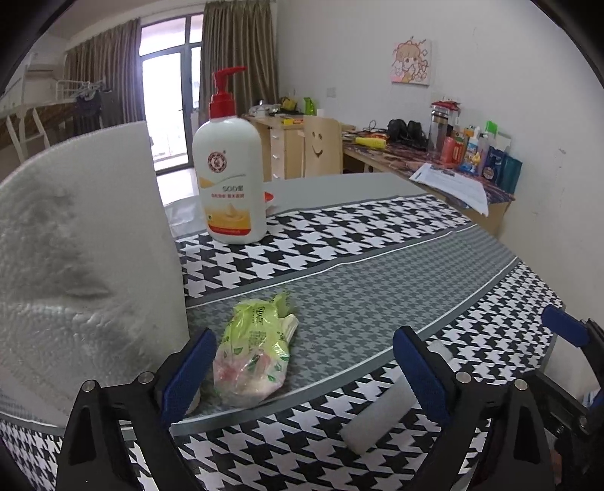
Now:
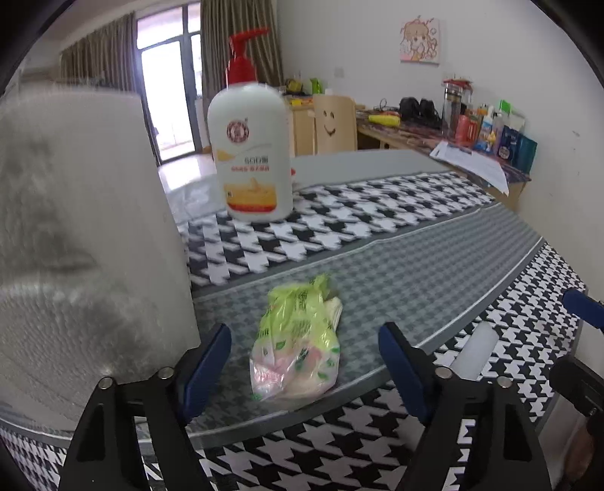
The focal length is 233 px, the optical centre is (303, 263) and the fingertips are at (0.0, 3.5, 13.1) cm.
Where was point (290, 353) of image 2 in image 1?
[245, 358]
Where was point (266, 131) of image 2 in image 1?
[241, 163]
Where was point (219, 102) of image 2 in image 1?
[202, 134]
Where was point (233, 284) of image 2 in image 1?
[208, 299]
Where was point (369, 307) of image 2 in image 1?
[325, 323]
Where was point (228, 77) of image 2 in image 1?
[211, 110]
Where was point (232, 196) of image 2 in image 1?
[212, 220]
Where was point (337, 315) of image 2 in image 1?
[291, 329]
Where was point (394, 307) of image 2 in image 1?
[349, 324]
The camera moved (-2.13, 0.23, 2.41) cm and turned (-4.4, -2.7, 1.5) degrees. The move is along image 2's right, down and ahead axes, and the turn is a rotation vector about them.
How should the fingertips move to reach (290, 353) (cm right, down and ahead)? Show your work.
Same point in image 1: (245, 358)
Lens distortion: too large to triangulate
Estimated depth ≈ 11.2 cm
Right of the camera ≈ -0.7 cm
Down from the camera ≈ 4.6 cm
Offset = (right, down, depth) − fingertips = (-0.7, 4.6, 11.2) − (0.0, 3.5, 13.1) = (-0.7, 1.1, -1.9) cm
If I closed now, would that point be between the fingertips? yes
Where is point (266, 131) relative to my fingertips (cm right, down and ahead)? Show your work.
Same point in image 1: (241, 163)
Lens distortion: too large to triangulate
Estimated depth ≈ 17.8 cm
Right of the camera ≈ -3.3 cm
Down from the camera ≈ -11.5 cm
Offset = (right, down, depth) − fingertips = (-3.3, -11.5, 17.8) − (0.0, 3.5, 13.1) = (-3.3, -15.0, 4.7) cm
If I closed now, would that point be between the fingertips? no
